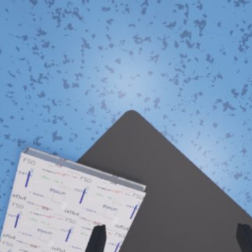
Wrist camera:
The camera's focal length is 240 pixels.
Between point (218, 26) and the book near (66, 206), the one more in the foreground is point (218, 26).
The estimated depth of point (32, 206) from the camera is 26 cm.
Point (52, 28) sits 21 cm from the camera.
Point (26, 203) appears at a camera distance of 26 cm.
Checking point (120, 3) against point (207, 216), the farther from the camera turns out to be point (207, 216).
